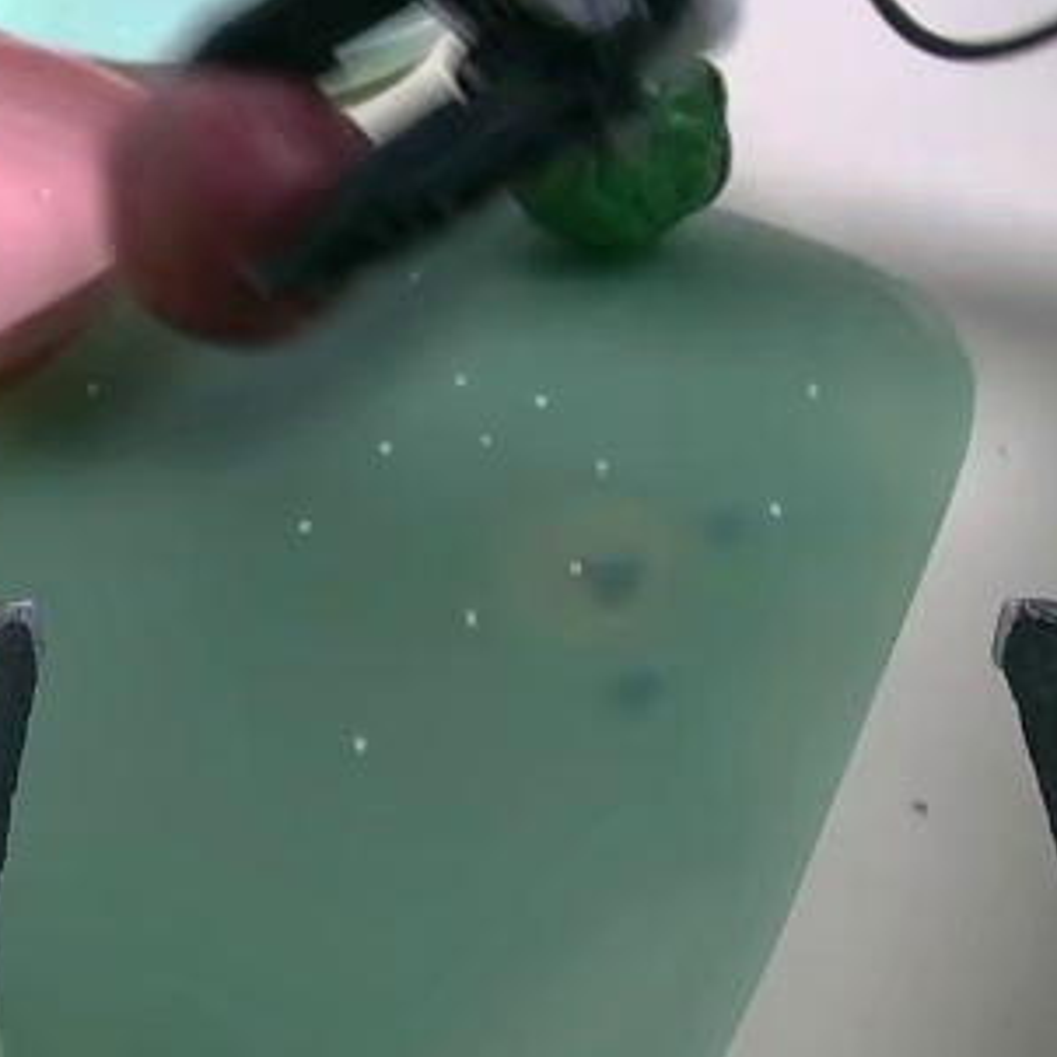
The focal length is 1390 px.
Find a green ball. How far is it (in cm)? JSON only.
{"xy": [610, 201], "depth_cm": 35.0}
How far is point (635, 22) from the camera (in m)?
0.261
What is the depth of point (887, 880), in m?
0.233
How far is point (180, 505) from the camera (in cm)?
29.5
